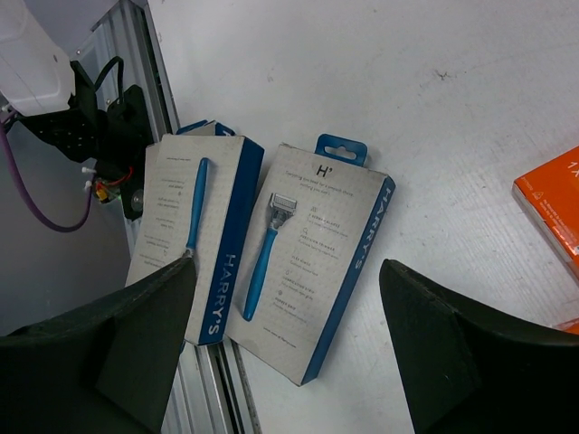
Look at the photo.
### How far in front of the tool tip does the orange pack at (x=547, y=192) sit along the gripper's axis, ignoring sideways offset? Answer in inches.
3.4 inches

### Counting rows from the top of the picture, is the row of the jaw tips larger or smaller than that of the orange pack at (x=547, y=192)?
larger

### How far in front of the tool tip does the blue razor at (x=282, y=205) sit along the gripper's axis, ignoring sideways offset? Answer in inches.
5.4 inches

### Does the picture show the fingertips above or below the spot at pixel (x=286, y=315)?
above

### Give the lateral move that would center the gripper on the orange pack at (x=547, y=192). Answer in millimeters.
181 millimeters right

